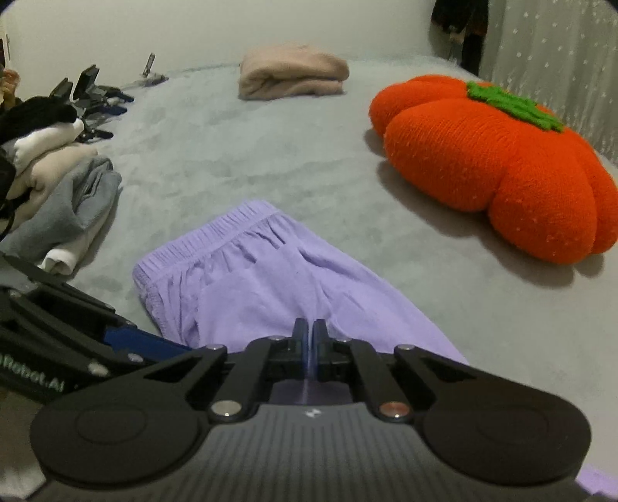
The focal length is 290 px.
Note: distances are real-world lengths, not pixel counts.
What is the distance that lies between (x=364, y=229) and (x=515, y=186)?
0.139m

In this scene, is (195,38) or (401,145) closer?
(401,145)

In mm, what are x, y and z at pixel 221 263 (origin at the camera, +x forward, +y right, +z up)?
(188, -60, -5)

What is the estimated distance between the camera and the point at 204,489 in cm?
3.1

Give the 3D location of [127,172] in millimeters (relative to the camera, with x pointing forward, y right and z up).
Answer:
(308, -238, 109)

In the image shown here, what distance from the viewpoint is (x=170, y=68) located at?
1114 millimetres

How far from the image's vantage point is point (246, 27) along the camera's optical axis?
1.145 metres

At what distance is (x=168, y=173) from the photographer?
29.8 centimetres

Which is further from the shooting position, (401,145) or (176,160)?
(176,160)

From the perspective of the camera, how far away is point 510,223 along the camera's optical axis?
8.07 inches

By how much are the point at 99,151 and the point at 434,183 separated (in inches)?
19.60

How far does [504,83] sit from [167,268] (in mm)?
2422

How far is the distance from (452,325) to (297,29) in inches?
69.03

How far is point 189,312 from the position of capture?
162 mm

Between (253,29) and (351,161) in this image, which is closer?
(351,161)

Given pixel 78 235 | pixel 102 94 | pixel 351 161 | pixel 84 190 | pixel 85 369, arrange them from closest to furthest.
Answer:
pixel 85 369
pixel 78 235
pixel 84 190
pixel 351 161
pixel 102 94

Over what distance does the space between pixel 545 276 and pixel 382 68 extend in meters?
0.855

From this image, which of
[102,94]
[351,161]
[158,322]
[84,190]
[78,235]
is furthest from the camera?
[102,94]

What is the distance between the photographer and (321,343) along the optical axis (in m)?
0.104

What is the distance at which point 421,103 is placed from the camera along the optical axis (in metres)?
0.274

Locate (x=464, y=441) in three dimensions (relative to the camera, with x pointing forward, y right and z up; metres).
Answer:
(0.040, 0.029, -0.035)

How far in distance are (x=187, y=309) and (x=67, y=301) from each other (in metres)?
0.076

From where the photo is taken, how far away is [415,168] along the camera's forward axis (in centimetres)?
25.0
